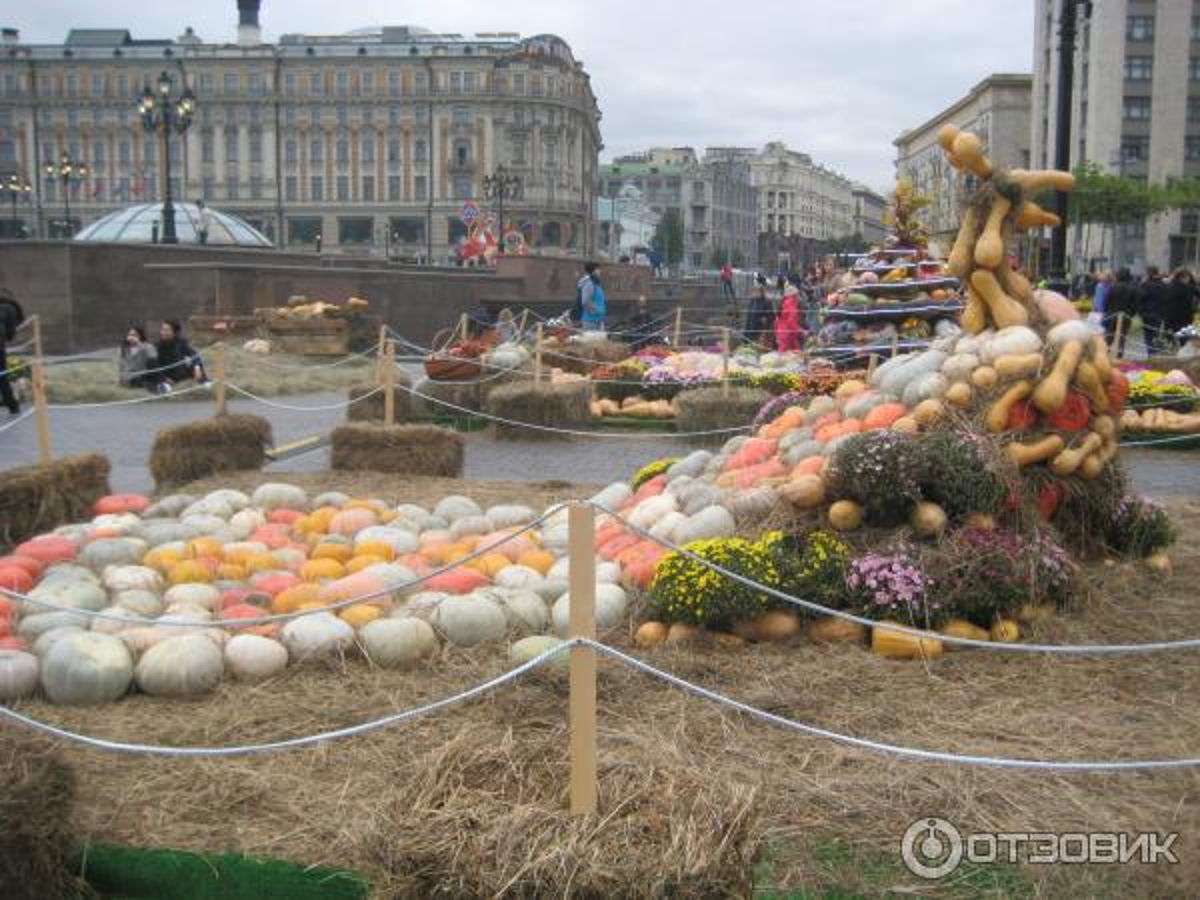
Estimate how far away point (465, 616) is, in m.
6.172
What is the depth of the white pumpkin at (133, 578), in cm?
697.3
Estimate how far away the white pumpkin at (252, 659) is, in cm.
583.2
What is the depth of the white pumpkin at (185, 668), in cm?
566.8
